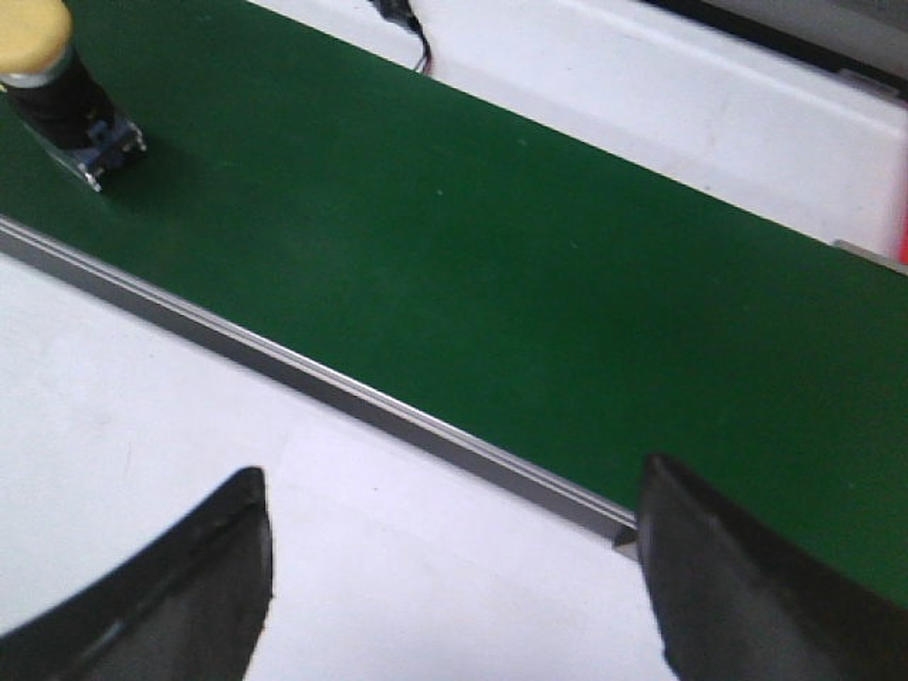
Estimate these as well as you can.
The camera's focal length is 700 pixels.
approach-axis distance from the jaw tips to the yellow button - 6 inches
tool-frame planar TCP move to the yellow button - left: 5 inches, up: 3 inches
